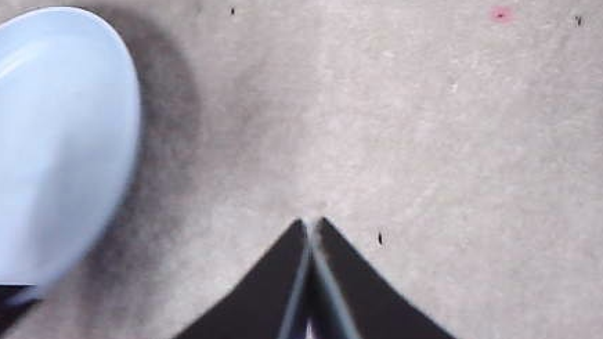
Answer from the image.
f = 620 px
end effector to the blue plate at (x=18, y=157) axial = 0.272 metres.
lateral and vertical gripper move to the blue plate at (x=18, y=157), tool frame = Left by 0.200 metres and down by 0.109 metres.
